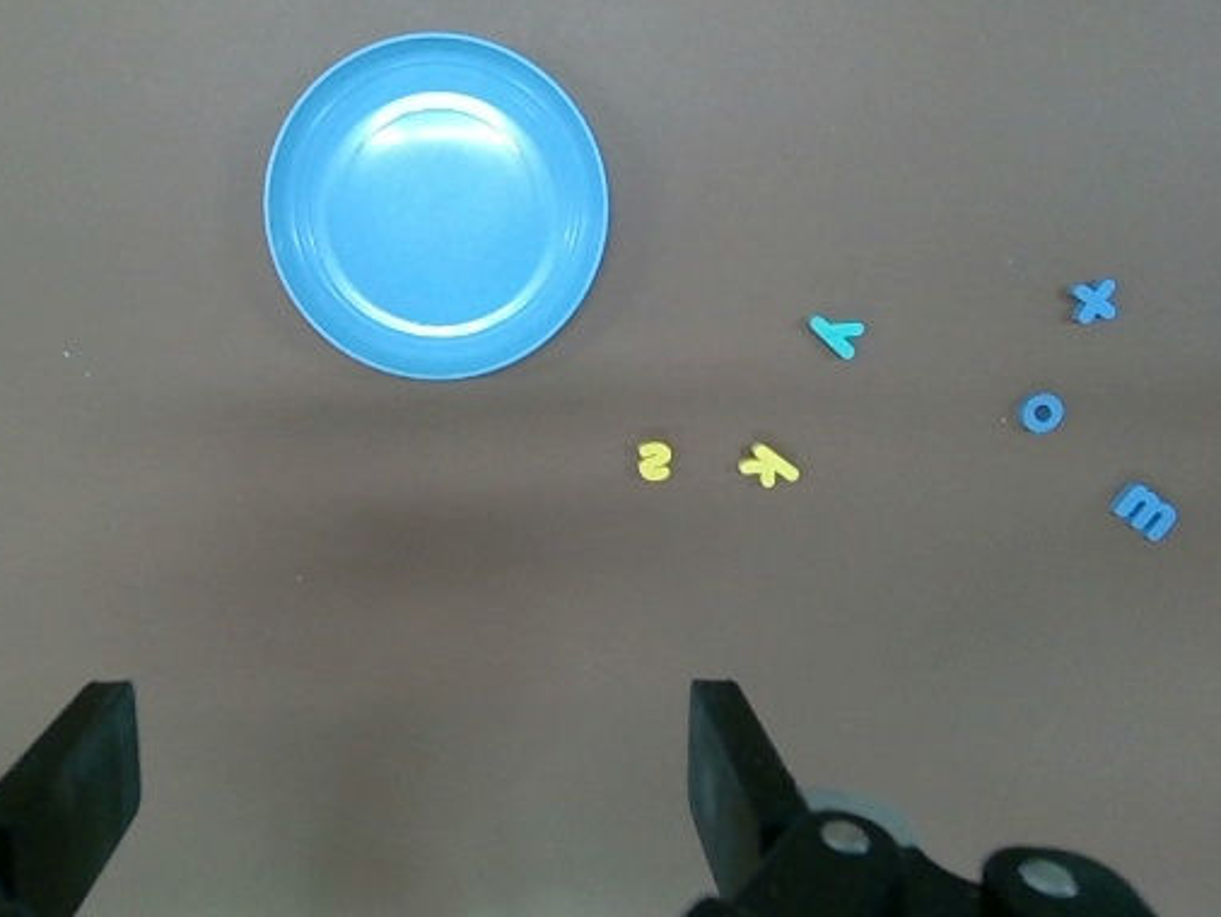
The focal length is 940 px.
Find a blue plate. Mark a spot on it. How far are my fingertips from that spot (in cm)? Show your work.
Where the fingertips would meet: pixel (416, 701), depth ≈ 16.4 cm
Blue plate: pixel (433, 182), depth ≈ 55.1 cm
Forward = object depth − fingertip depth = 55.1 − 16.4 = 38.7 cm
Right of the fingertips ≈ -1.5 cm
Down from the fingertips ≈ -16.0 cm
Distance = √(forward² + right² + down²) = √(38.7² + (-1.5)² + (-16.0)²) = 41.9 cm
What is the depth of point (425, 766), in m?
0.63
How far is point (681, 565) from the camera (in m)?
0.60
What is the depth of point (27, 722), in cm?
62.5
